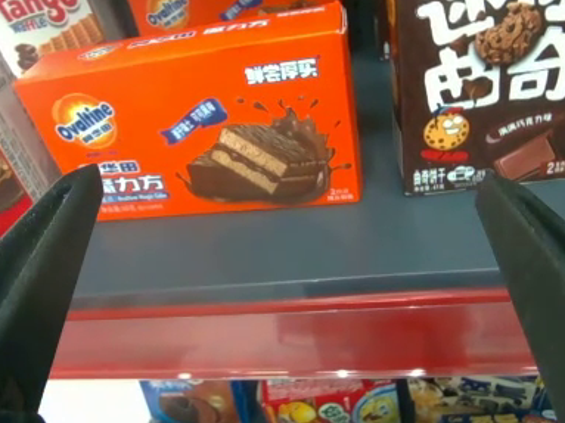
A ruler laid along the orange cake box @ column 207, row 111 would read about seventeen centimetres.
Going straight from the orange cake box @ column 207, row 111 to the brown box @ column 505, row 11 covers fourteen centimetres.
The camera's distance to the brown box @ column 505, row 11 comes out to twenty centimetres.
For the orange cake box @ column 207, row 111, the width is ten centimetres.
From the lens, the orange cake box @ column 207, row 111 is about twenty-five centimetres away.
